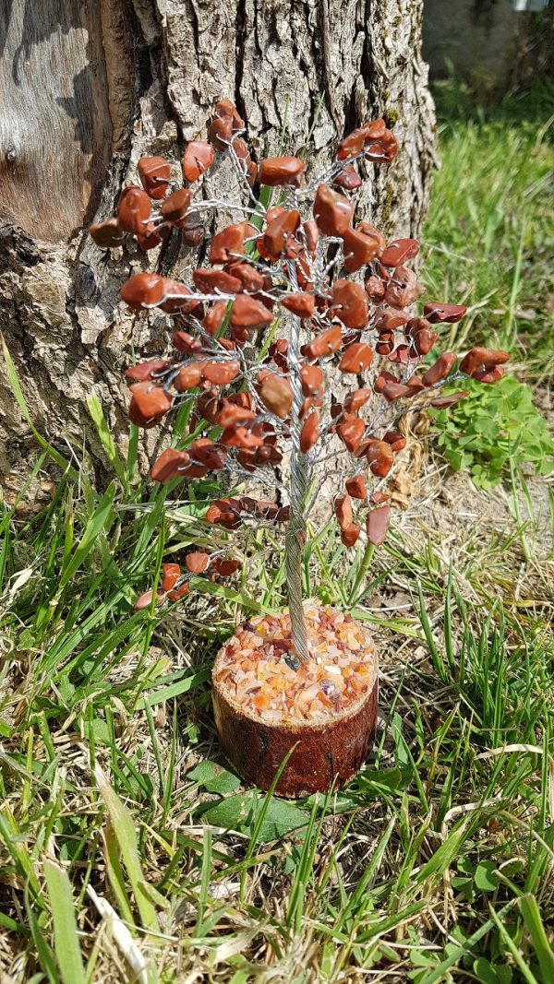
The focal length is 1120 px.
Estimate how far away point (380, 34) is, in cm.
49.2
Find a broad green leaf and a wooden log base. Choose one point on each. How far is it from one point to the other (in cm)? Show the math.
Broad green leaf: at (248, 812), depth ~ 44.7 cm
Wooden log base: at (296, 701), depth ~ 44.5 cm
Offset in the image plane ~ 4.9 cm
Depth offset = 44.7 - 44.5 = 0.2 cm
Straight-line distance = sqrt(offset in the image plane**2 + depth offset**2) = sqrt(4.9**2 + 0.2**2) = 4.9 cm
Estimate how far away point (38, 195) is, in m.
0.475
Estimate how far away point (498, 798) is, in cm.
44.6
